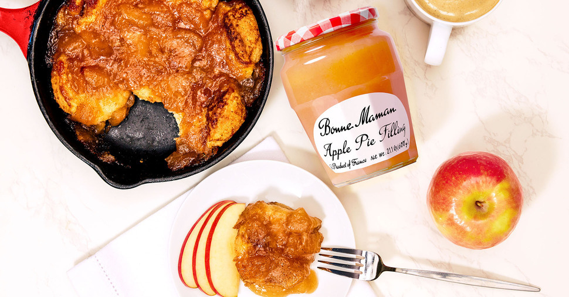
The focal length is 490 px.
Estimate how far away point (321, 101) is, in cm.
37.6
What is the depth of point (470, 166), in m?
0.423
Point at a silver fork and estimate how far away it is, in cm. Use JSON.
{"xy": [376, 267], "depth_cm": 45.2}
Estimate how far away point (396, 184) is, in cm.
47.2
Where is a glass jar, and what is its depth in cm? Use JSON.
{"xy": [350, 95], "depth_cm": 37.4}
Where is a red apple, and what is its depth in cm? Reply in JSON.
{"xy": [475, 199], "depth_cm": 41.6}
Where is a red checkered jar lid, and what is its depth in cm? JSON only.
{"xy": [325, 26], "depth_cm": 36.1}
